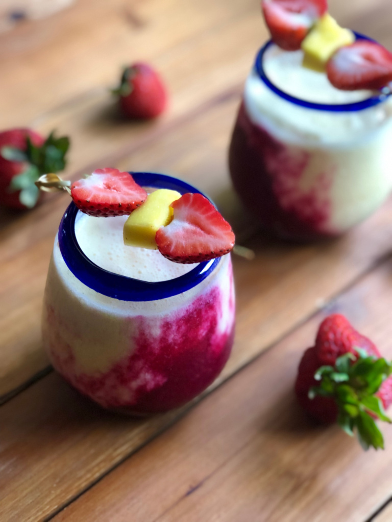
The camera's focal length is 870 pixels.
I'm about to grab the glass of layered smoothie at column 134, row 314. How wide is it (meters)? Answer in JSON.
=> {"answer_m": 0.096}
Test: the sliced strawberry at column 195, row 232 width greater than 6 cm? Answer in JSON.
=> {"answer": false}
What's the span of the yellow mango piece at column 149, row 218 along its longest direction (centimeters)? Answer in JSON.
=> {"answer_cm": 3.0}
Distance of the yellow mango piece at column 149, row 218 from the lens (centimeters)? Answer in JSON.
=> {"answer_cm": 38.1}
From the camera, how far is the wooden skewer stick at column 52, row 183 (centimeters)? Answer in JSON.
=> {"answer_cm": 41.0}
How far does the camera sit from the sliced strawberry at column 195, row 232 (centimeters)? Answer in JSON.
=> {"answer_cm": 37.8}
